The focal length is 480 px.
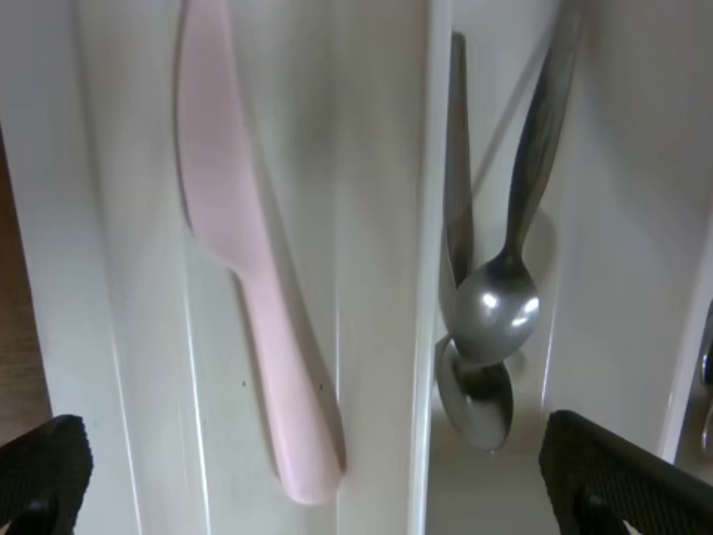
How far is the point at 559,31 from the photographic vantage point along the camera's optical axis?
16.0 centimetres

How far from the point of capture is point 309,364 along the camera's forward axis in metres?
0.174

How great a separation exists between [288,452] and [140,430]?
0.178ft

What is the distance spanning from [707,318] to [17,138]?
24.4 centimetres

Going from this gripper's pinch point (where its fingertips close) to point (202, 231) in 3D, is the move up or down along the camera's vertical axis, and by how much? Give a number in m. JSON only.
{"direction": "up", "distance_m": 0.046}

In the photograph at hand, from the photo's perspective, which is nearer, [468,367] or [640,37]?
[640,37]

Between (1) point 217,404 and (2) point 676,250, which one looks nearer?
(2) point 676,250

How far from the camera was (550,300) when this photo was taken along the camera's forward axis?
183 mm

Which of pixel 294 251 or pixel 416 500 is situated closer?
pixel 416 500

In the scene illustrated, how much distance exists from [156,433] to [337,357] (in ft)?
0.228

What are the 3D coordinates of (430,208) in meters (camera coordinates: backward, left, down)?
(-0.121, -0.018, -0.015)

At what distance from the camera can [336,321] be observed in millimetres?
171

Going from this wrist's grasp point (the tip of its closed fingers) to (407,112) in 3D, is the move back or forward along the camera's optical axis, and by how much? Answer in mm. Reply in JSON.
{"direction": "forward", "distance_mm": 26}

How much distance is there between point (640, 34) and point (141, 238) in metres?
0.162

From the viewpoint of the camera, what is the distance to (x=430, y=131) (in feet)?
0.387

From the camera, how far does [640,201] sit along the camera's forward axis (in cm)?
15.1

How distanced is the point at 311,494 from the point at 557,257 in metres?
0.128

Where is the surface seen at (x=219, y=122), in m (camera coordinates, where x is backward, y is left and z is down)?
(-0.147, 0.043, -0.045)

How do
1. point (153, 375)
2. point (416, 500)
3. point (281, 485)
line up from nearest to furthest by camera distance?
point (416, 500)
point (153, 375)
point (281, 485)

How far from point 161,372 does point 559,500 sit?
4.93 inches

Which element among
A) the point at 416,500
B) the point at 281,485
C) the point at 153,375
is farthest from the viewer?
the point at 281,485

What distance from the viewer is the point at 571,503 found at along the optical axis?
89 millimetres

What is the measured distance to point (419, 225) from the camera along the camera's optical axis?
0.122m

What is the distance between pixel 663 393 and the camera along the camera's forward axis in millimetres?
151

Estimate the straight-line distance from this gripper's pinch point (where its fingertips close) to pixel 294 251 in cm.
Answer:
8.1

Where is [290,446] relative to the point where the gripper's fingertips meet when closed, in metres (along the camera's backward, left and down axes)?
(-0.085, 0.017, 0.033)

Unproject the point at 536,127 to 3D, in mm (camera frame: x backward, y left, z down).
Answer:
(-167, -60, -47)
